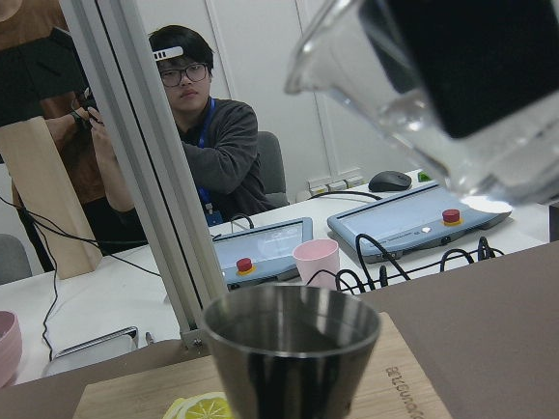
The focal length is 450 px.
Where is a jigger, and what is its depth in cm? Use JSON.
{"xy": [289, 372], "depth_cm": 9.3}
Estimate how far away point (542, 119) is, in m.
0.104
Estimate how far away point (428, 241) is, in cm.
77.4
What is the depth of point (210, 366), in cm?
45.6
